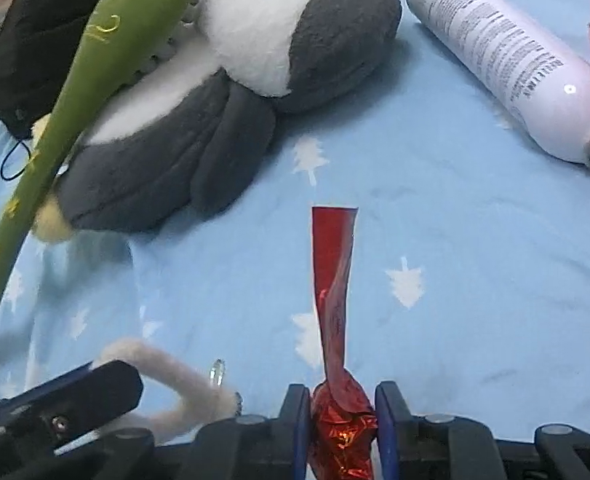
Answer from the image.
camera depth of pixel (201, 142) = 36 centimetres
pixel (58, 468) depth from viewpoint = 8 centimetres
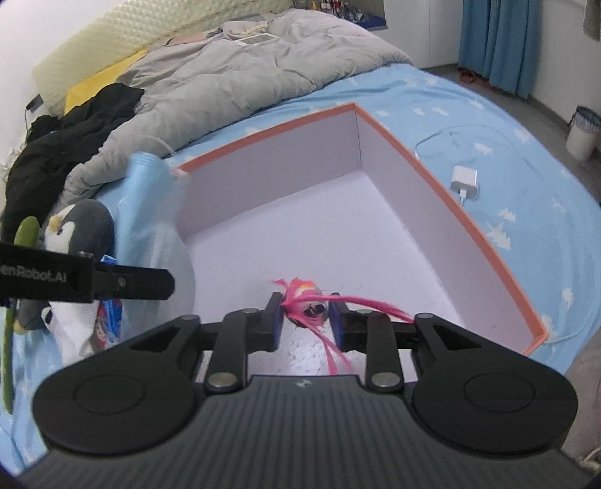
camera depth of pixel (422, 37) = 141 centimetres
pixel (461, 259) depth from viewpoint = 22 centimetres
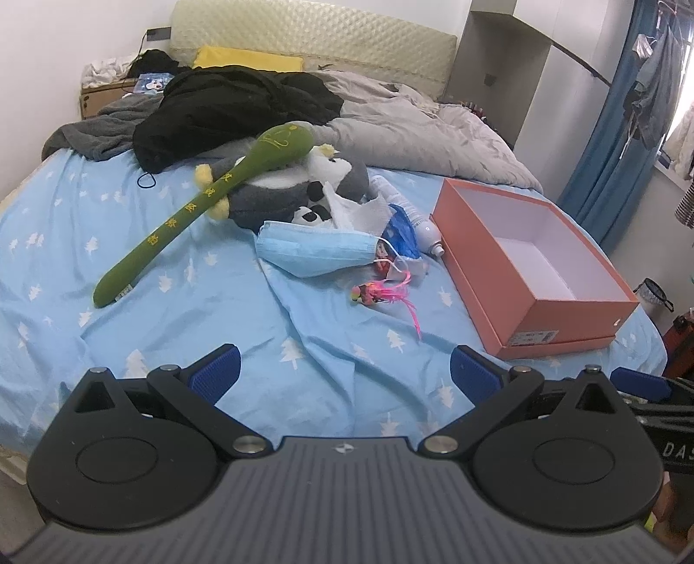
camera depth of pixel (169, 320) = 34 centimetres
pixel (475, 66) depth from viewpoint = 181 centimetres
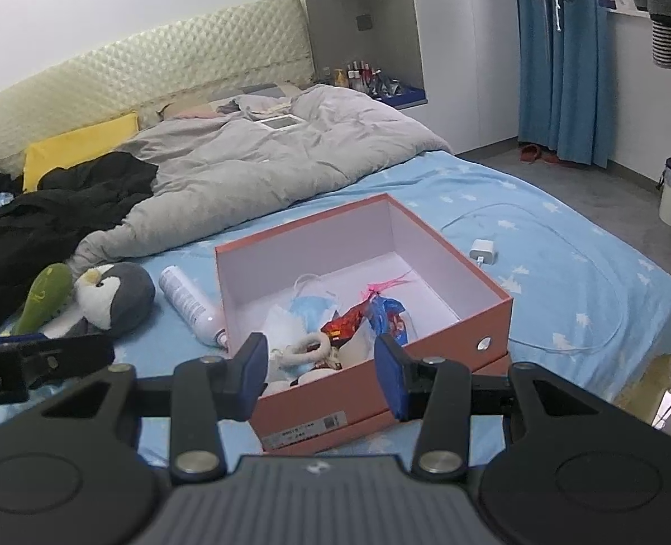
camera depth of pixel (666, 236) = 147 centimetres
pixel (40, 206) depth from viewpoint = 77 centimetres
